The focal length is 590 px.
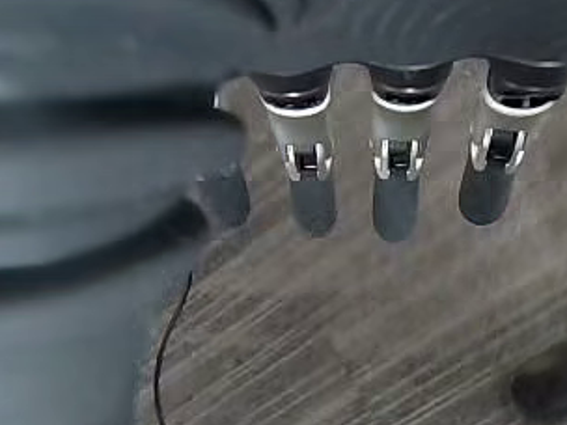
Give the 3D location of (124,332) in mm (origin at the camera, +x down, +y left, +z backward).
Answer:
(13, 17, -63)

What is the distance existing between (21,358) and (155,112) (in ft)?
0.087

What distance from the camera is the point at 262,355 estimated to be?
662 millimetres

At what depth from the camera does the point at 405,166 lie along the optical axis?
20.0 centimetres

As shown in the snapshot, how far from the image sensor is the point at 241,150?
3.00 inches

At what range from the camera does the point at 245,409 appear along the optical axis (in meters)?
0.666

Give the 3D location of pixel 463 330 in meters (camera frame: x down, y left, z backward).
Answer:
(0.119, -0.182, -0.571)

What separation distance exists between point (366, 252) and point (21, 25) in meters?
0.581

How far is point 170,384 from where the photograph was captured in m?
0.710

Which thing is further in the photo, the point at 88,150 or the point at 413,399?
the point at 413,399

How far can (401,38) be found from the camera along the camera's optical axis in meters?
0.092

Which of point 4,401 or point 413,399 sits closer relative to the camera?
point 4,401

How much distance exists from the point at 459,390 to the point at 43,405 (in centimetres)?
57.2

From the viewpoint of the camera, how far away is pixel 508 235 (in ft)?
1.844

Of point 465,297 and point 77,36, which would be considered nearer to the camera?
point 77,36

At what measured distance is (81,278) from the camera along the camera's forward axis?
0.186 feet

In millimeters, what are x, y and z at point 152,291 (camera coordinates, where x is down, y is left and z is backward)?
(9, 14, -66)

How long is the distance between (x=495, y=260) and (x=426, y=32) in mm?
514

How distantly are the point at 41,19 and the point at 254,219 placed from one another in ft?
2.056

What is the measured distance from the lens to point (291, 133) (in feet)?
0.573

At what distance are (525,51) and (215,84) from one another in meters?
0.060
